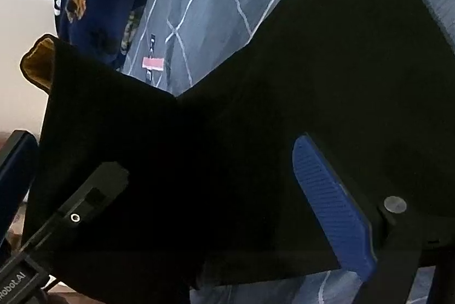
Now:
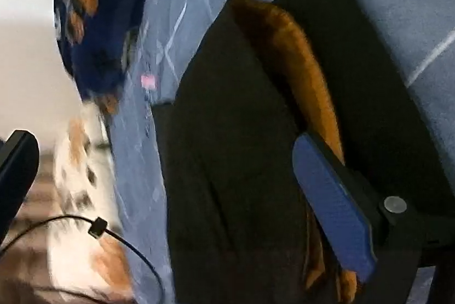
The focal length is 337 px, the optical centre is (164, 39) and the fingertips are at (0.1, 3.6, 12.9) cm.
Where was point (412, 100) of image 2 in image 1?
out of view
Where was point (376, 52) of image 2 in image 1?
[428, 22]
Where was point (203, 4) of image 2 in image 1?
out of view
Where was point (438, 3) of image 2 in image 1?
out of view
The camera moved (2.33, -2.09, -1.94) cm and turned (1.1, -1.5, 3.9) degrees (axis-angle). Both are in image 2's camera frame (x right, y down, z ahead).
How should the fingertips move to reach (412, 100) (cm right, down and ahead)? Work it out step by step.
In image 1: out of view, so can't triangulate
Estimated depth ~ 11.8 cm
Right of the camera ~ 11.0 cm
Down from the camera ~ 2.7 cm
Offset = (right, down, depth) - fingertips = (11.0, 2.7, 11.8) - (0.1, 3.6, 12.9) = (10.9, -0.9, -1.1) cm
Would closing now pinch that exact spot? no
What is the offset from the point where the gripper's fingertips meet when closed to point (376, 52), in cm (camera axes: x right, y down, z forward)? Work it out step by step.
In image 1: (428, 22)
Lens distortion: too large to triangulate
Estimated depth ~ 14.0 cm
Right of the camera ~ 10.3 cm
Down from the camera ~ 0.6 cm
Offset = (right, down, depth) - fingertips = (10.3, 0.6, 14.0) - (0.1, 3.6, 12.9) = (10.2, -3.0, 1.1) cm
Would closing now pinch that exact spot? no
